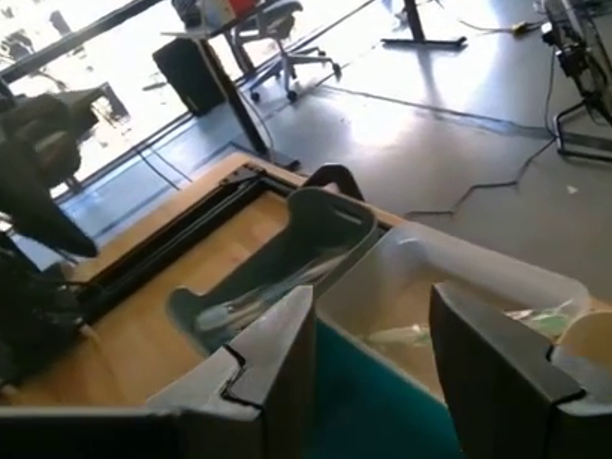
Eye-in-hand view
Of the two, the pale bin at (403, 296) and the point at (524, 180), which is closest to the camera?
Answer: That would be the pale bin at (403, 296).
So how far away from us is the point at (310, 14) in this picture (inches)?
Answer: 153.5 inches, roughly.
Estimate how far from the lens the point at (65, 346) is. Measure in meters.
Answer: Roughly 0.636 meters.
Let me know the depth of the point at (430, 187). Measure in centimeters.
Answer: It's roughly 202.8 centimeters from the lens.
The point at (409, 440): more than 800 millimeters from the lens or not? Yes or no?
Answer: No
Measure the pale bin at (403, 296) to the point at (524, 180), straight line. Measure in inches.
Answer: Around 61.6 inches.
